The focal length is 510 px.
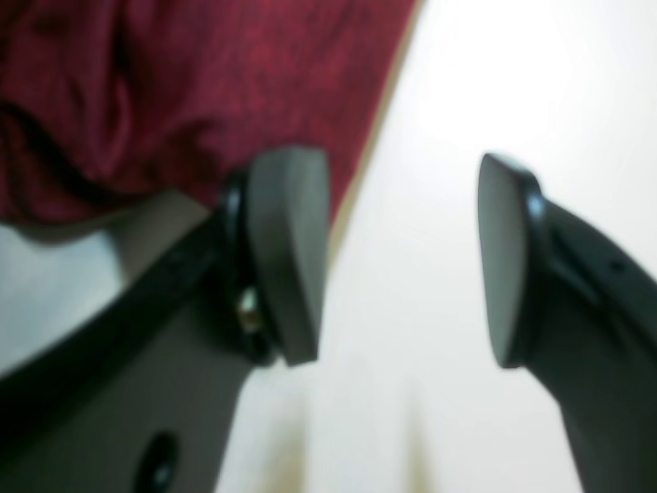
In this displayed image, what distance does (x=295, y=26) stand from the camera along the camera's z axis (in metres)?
0.18

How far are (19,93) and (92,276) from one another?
0.07 meters

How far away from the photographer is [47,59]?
20.1 cm

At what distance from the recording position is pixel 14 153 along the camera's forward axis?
209mm

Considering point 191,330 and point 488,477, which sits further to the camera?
point 488,477

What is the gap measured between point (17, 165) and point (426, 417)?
0.18 m

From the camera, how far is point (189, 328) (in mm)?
77

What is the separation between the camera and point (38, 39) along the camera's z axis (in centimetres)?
20.4

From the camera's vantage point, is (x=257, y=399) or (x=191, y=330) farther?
(x=257, y=399)

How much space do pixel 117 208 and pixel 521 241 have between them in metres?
0.17

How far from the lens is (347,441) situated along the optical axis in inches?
7.36

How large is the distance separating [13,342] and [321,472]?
0.423ft

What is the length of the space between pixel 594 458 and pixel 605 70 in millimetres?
175

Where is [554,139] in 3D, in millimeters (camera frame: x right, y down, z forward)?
(90, -43, 192)

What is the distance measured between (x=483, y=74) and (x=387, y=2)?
49 millimetres

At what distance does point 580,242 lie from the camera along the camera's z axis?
0.08 meters

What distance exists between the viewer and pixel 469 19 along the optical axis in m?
0.21

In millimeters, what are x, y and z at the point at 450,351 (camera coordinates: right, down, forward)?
(45, 39, 185)

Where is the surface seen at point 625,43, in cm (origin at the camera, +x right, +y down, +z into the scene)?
(12.2, -8.4, 19.2)

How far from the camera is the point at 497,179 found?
0.09 meters
